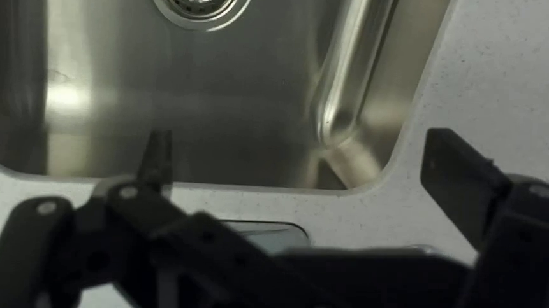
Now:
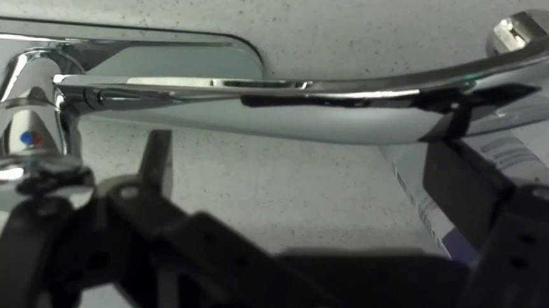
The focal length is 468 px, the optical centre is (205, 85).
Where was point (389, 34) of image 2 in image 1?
[384, 220]
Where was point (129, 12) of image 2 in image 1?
[232, 212]
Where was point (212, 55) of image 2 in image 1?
[280, 235]
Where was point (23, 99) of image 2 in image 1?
hidden
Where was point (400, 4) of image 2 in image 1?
[390, 204]
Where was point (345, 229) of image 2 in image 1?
out of view
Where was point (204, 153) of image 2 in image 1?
hidden
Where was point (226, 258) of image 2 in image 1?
on the gripper
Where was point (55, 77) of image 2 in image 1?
hidden
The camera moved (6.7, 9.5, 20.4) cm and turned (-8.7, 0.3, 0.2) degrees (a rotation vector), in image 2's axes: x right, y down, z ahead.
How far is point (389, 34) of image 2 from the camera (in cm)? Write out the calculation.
Match in image 1: (384, 220)
Lens distortion: small
Without the rotation = (384, 220) rotated by (8.7, -0.3, -0.2) degrees = (376, 145)
Parallax in y = 145 - 34 = 111 px
Pixels from centre = 145 - 85 = 60 px
Depth = (focal length · move down - pixels from centre · move ahead) / parallax = (468 · 9.5 - 60 · 20.4) / 111 = (4446 - 1224) / 111 = 3222 / 111 = 29.0 cm
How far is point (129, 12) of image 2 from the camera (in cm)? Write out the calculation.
Match in image 1: (232, 212)
Lens distortion: small
Without the rotation = (232, 212) rotated by (8.7, -0.3, -0.2) degrees = (229, 138)
Parallax in y = 138 - 12 = 126 px
Pixels from centre = 138 - 85 = 53 px
Depth = (focal length · move down - pixels from centre · move ahead) / parallax = (468 · 9.5 - 53 · 20.4) / 126 = (4446 - 1081.2) / 126 = 3364.8 / 126 = 26.7 cm
